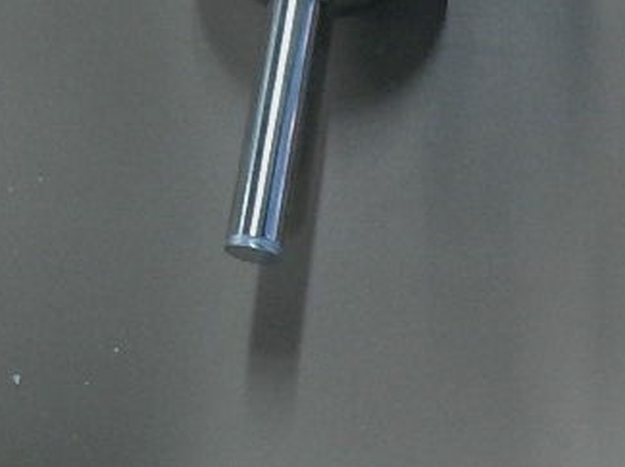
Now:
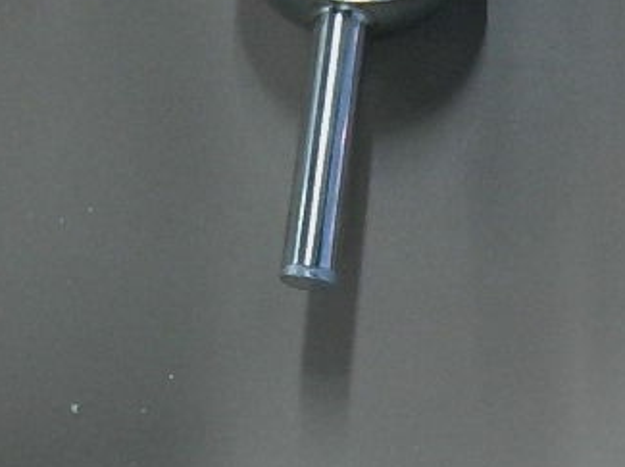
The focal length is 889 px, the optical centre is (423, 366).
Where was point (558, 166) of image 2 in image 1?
[515, 151]
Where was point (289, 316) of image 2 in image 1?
[238, 290]
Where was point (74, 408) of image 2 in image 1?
[16, 379]
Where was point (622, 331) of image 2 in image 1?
[574, 317]
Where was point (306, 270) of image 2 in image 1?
[251, 240]
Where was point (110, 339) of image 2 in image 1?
[56, 310]
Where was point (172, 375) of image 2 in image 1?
[117, 349]
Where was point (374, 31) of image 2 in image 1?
[329, 7]
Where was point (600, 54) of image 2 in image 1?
[560, 41]
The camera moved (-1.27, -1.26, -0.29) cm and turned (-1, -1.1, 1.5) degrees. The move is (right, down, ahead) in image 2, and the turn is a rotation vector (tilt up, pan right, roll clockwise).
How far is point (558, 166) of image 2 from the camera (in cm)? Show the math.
In image 1: (515, 151)
Lens distortion: small
With the camera's turn undone = (515, 151) rotated by (1, 1.1, -1.5) degrees = (527, 131)
Parallax in y = 131 - 166 = -35 px
Pixels from centre = 131 - 366 = -235 px
Depth = (focal length * move down - pixels from centre * move ahead) / parallax = (889 * (-1.26) - (-235) * (-0.29)) / (-35) = (-1120.14 - 68.15) / (-35) = -1188.29 / (-35) = 34.0 cm
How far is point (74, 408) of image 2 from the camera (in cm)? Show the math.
In image 1: (16, 379)
Lens distortion: small
With the camera's turn undone = (16, 379) rotated by (1, 1.1, -1.5) degrees = (37, 374)
Parallax in x = 37 - 74 = -37 px
Pixels from centre = 37 - 423 = -386 px
Depth = (focal length * move right - pixels from centre * move ahead) / parallax = (889 * (-1.27) - (-386) * (-0.29)) / (-37) = (-1129.03 - 111.94) / (-37) = -1240.97 / (-37) = 33.5 cm
